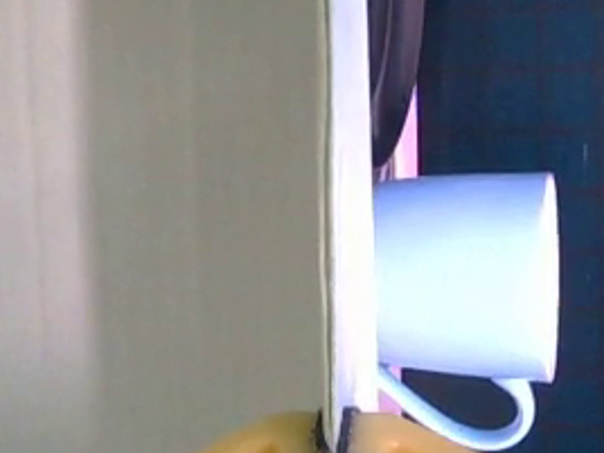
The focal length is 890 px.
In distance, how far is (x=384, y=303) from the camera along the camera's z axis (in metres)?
0.34

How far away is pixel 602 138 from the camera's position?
0.53 meters

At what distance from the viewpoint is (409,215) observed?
0.35 meters

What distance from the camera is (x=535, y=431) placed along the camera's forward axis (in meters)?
0.57

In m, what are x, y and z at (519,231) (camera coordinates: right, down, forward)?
(0.080, 0.001, 0.326)

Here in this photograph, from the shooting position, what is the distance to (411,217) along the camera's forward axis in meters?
0.34

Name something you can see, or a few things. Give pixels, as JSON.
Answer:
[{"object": "green paper box", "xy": [5, 149]}]

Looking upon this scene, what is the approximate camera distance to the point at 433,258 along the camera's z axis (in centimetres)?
33.7

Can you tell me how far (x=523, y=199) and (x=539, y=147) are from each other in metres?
0.22

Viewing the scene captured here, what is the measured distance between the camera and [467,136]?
551 millimetres

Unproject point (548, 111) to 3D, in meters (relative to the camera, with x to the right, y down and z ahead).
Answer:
(0.151, -0.070, 0.532)

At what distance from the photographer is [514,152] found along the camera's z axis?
21.38 inches
